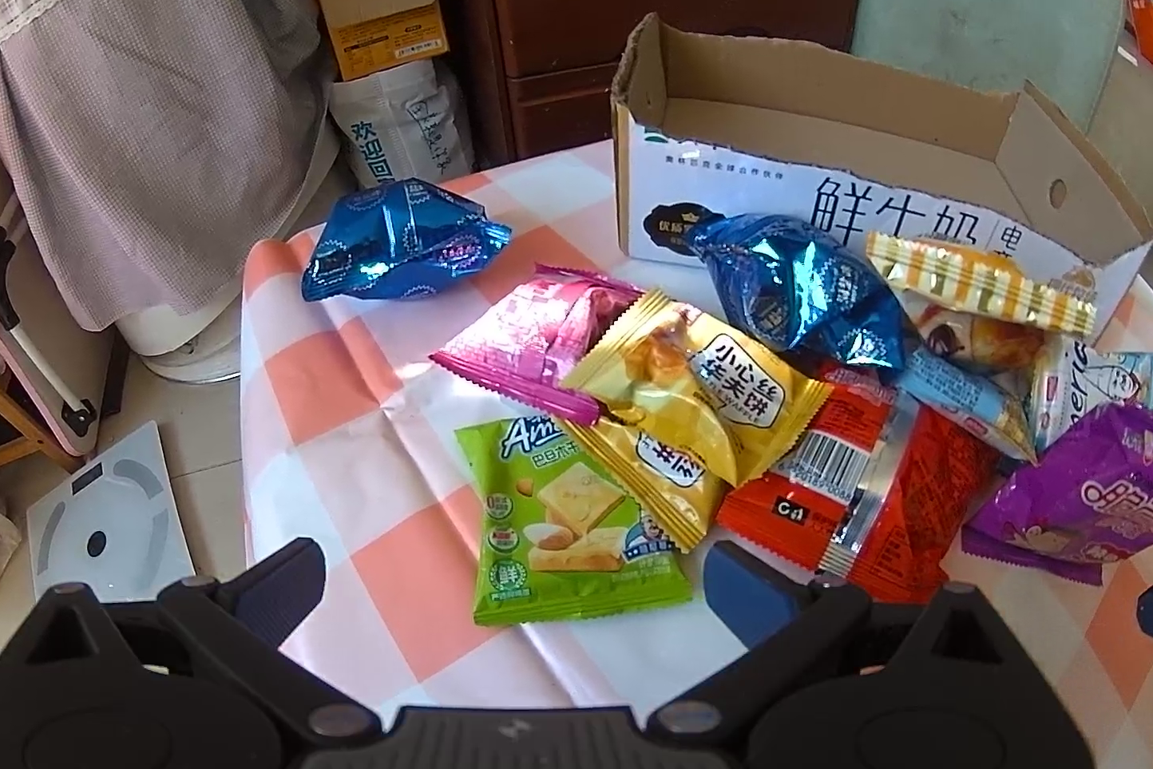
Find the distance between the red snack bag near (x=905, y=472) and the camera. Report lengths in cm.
Approx. 16.2 centimeters
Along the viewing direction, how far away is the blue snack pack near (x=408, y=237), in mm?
Approx. 244 millimeters
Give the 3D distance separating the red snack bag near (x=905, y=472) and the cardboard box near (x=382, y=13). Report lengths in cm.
Approx. 62.0 centimeters
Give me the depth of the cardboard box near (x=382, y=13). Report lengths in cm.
Approx. 51.8 centimeters
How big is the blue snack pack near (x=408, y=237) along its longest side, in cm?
Approx. 8.2 centimeters
